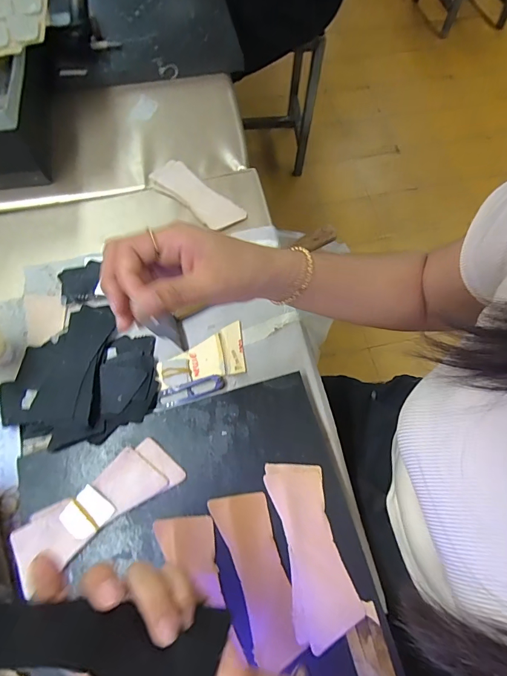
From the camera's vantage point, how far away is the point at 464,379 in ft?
0.77

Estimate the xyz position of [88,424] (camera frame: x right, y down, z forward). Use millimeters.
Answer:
(-168, 87, 386)

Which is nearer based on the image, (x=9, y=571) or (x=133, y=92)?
(x=9, y=571)

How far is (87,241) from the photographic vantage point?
515 mm

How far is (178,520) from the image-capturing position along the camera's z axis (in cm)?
36.0

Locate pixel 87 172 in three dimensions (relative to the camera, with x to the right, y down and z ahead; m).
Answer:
(-0.242, -0.242, 0.555)

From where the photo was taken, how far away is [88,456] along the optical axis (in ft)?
1.26

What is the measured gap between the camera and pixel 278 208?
1.51 m

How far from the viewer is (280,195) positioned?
1492mm

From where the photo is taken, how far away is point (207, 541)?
1.172 ft

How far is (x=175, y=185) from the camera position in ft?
1.73

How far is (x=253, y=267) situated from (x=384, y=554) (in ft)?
1.07

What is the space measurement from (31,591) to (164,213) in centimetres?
44.3

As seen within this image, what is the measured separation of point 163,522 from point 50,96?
61.4cm

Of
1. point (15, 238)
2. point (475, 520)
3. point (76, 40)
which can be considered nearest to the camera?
point (475, 520)

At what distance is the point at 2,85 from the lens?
50.3cm

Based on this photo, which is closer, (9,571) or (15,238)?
(9,571)

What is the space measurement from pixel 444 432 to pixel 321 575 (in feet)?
0.64

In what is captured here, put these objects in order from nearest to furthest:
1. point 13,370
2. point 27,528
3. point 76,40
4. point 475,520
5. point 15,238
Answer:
point 475,520 < point 27,528 < point 13,370 < point 15,238 < point 76,40

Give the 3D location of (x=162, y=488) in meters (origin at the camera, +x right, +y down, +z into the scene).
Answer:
(-0.089, 0.147, 0.371)

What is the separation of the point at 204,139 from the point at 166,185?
0.12 m

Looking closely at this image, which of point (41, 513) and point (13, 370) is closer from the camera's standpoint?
point (41, 513)

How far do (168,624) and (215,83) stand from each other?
71.3 cm
